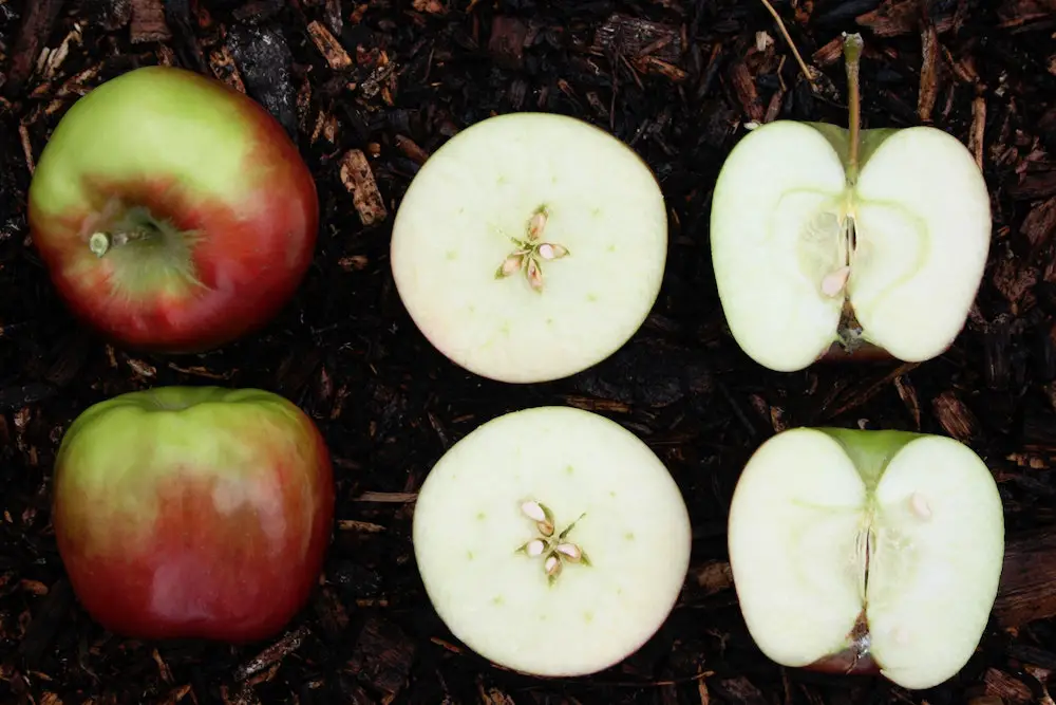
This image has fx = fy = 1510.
Looking at this picture, how long is the wood bark piece near <362, 187> (cm)? Round it. Number only.
Answer:
2
Would you mind estimating how wide the apple half near <847, 238> is (cm)? Round it. Number only.
Answer:
8
The whole apple near <172, 210> width (cm)? Round it. Number only.
Answer:
7
